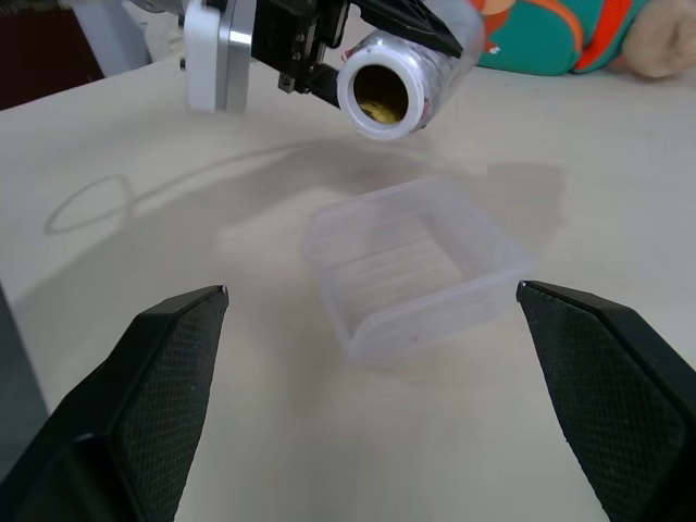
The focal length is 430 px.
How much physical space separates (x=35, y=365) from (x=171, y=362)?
0.25 meters

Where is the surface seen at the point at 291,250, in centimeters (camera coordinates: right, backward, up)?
(-3.4, -31.8, 0.5)

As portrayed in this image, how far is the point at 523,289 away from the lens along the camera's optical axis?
0.10 metres

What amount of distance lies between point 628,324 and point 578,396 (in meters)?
0.02

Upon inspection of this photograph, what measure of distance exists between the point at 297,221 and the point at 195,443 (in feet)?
0.89

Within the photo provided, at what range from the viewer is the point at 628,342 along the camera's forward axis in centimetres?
6.7

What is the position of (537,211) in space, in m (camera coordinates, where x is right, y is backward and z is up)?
(0.152, -0.325, 0.035)

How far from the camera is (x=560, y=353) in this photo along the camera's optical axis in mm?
85

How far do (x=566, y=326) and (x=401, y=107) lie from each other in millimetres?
182

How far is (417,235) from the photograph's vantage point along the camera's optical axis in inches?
12.49

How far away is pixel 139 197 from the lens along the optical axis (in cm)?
39.6

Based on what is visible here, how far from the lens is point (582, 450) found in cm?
7.6

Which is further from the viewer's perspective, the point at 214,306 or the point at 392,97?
the point at 392,97

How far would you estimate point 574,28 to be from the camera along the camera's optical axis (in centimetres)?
48.0

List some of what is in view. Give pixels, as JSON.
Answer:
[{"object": "clear box", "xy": [413, 266]}]

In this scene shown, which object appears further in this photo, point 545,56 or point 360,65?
point 545,56

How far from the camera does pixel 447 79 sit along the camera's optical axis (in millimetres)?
233

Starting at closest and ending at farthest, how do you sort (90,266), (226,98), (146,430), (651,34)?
(146,430) → (226,98) → (90,266) → (651,34)
